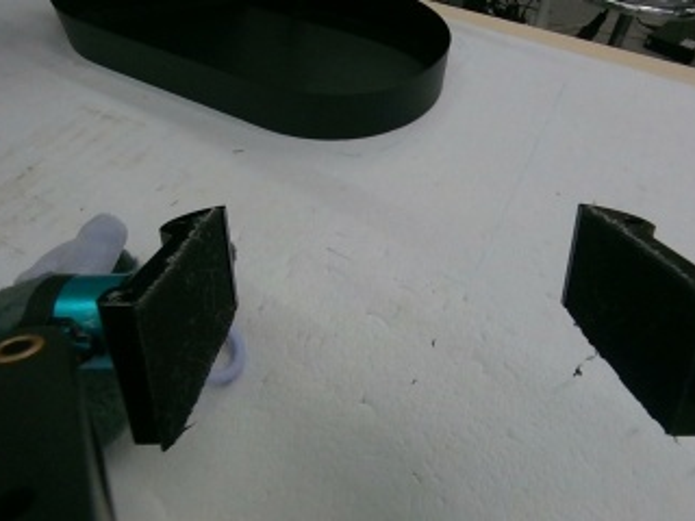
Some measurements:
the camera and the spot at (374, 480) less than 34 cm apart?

Yes

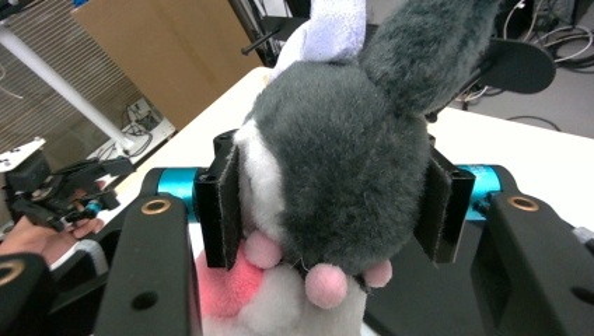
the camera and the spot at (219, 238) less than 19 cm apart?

Yes

